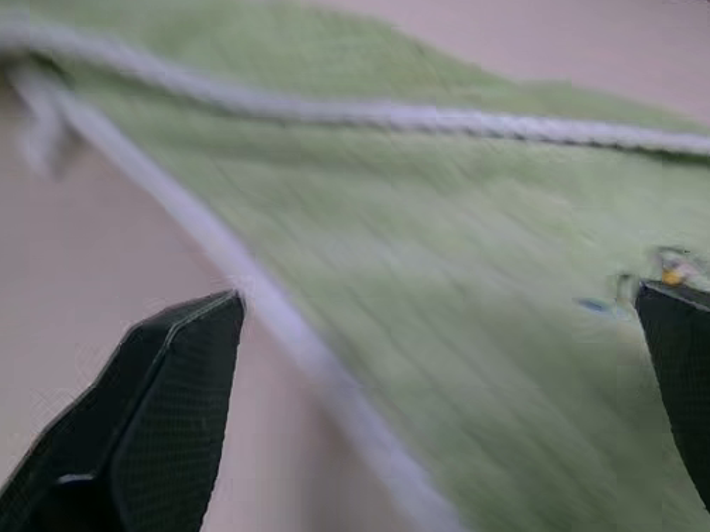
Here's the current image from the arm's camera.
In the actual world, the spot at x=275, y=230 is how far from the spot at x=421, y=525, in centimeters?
Estimated: 9 cm.
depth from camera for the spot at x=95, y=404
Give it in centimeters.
Somewhere near 6 cm.
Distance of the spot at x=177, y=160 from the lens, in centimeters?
Maybe 19 cm.
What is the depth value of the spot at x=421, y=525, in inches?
Around 5 in.
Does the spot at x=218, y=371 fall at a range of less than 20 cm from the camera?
Yes.
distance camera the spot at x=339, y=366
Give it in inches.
It's roughly 6 in from the lens.
